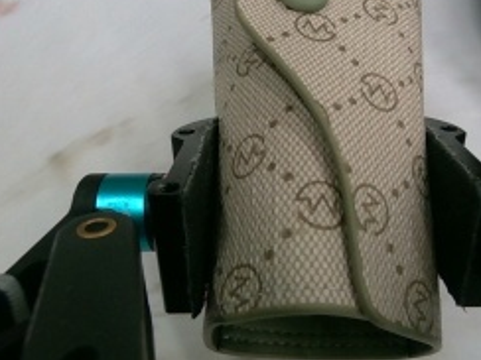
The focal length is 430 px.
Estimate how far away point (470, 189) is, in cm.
7.7
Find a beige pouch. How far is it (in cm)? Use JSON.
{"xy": [324, 294], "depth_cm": 7.3}
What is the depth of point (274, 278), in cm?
7.5
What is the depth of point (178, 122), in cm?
16.3
